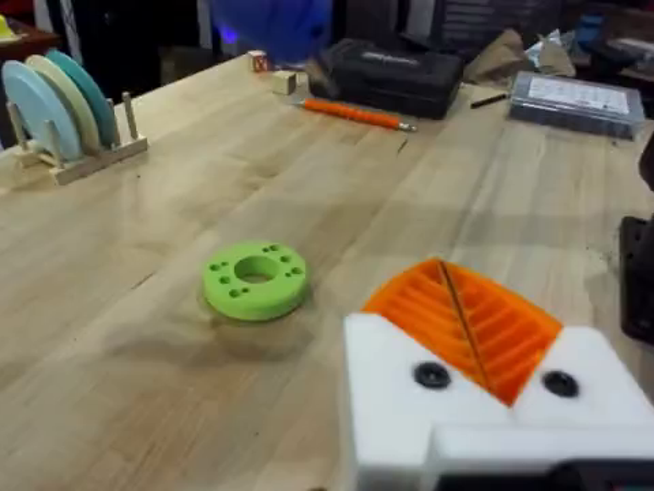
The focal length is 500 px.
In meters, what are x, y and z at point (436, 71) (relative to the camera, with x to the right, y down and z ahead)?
(0.174, -0.276, 0.794)

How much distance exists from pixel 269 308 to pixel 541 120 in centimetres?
60.6

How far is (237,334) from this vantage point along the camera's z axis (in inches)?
15.21

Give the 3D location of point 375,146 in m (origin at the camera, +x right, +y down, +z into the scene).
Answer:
(0.067, -0.137, 0.688)

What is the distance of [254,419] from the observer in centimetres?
32.6

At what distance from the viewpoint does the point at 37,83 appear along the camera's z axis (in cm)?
51.1

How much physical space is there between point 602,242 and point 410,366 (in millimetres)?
495

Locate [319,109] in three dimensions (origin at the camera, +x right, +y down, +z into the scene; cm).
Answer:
(-1.2, -21.0, 77.1)

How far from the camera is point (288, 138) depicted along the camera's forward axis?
69.2 centimetres

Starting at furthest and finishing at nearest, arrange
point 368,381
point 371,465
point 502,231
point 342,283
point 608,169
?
1. point 608,169
2. point 502,231
3. point 342,283
4. point 368,381
5. point 371,465

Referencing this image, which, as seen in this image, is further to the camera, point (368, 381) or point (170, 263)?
point (170, 263)

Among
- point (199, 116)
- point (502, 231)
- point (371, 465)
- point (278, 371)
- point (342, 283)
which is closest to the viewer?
point (371, 465)

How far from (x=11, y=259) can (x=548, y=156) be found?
66.0cm

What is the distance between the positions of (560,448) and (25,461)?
31.6 centimetres

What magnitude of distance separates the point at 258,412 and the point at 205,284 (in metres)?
0.121

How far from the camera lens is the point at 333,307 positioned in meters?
0.418

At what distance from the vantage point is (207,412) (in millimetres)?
328

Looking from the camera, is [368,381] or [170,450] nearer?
[368,381]

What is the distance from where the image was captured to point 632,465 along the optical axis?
0.085 meters

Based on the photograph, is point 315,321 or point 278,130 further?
point 278,130

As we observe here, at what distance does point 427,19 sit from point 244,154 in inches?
61.65

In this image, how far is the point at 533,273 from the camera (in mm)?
476

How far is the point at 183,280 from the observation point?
435 mm
